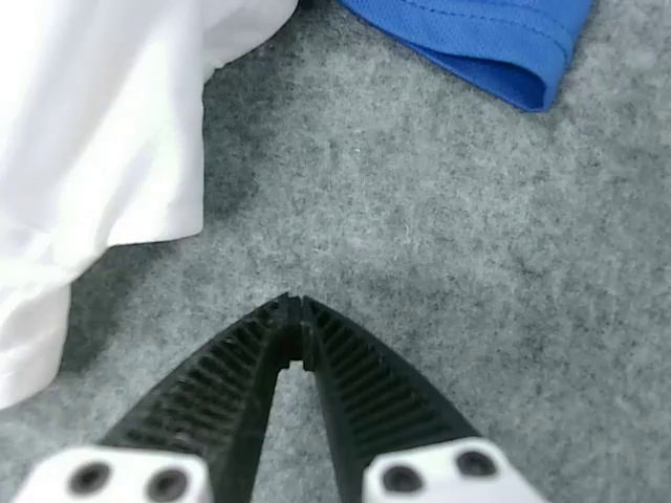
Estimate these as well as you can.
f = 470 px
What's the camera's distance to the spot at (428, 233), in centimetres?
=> 14.3cm
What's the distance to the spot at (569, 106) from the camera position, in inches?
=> 5.8in
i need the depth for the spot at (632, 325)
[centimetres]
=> 13.9cm
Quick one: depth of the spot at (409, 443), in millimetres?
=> 85mm
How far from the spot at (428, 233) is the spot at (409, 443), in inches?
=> 2.8in
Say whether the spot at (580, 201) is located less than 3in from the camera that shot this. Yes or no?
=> No
